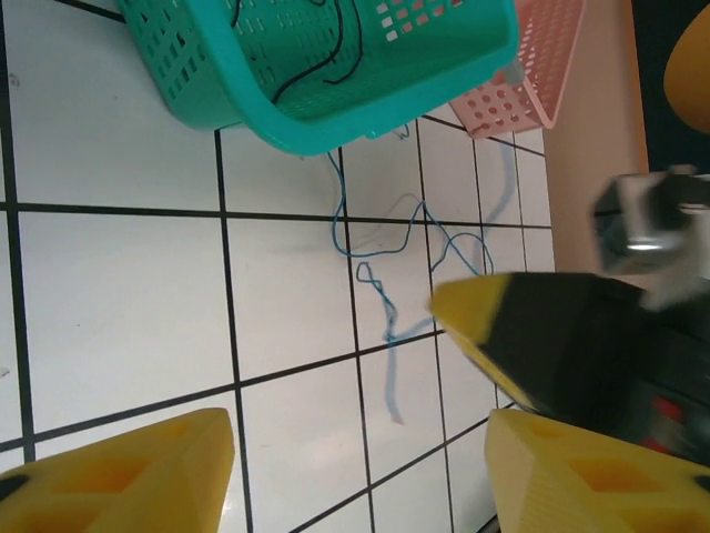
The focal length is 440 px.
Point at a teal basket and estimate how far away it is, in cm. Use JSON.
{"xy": [255, 117], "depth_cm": 15.3}
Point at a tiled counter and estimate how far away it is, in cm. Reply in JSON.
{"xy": [111, 300], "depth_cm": 21.2}
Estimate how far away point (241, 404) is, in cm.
25.6
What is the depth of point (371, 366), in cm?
33.5
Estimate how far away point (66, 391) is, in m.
0.196
